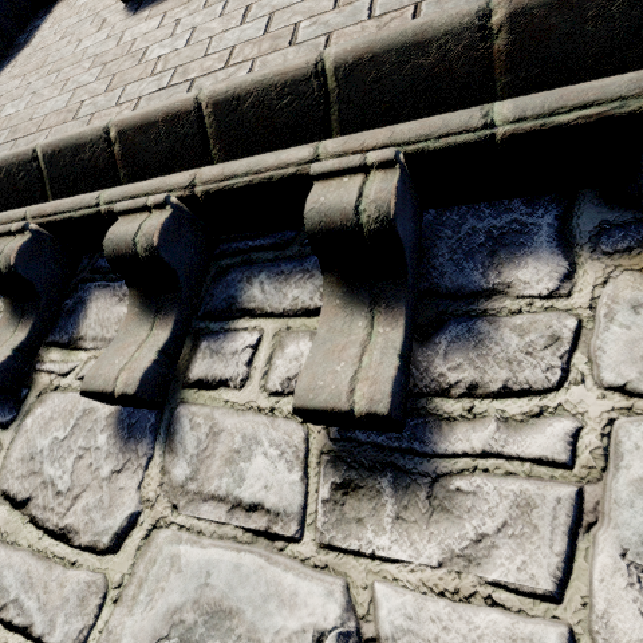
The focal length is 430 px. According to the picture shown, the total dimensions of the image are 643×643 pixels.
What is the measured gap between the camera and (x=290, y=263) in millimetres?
1805

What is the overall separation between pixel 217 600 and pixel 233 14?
2632 millimetres

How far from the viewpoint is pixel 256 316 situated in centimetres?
176

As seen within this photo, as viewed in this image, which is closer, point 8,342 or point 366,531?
point 366,531

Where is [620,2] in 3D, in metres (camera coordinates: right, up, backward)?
(0.87, 0.93, -1.16)

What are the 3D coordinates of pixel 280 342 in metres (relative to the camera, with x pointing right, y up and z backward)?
(-0.16, -0.08, -1.66)

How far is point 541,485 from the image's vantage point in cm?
112

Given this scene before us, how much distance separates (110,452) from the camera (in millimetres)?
1802

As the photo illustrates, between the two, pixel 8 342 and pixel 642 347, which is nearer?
pixel 642 347

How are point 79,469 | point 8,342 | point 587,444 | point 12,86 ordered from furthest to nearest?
point 12,86
point 8,342
point 79,469
point 587,444

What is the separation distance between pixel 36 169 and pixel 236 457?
2.09 m

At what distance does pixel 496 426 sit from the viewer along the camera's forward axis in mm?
1217

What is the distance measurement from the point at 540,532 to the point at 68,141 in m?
2.68

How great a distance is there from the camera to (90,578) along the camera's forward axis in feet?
5.24

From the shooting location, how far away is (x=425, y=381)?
1.36 meters

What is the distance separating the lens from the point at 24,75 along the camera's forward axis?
10.9 ft

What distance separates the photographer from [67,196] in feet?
7.83

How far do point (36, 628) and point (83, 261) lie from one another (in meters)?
1.72

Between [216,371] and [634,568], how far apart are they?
139 centimetres

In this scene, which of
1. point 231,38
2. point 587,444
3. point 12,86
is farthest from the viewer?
point 12,86

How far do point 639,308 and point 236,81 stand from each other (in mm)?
1698

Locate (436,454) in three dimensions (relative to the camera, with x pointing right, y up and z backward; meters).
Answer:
(0.33, -0.38, -1.26)

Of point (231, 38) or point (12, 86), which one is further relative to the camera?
point (12, 86)
